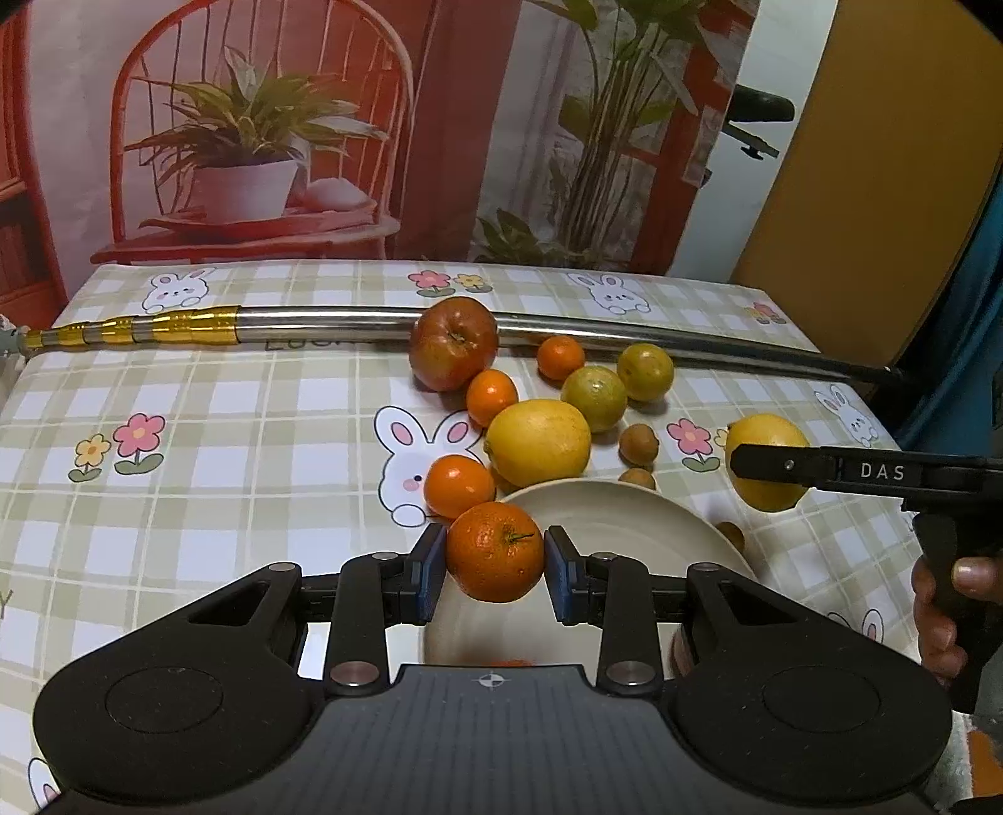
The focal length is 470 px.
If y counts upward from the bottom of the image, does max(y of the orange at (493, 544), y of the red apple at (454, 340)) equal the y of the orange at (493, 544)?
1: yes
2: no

2

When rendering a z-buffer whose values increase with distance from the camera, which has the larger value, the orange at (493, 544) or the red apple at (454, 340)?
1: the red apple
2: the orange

1

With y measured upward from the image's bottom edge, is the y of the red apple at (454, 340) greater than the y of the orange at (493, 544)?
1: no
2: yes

2

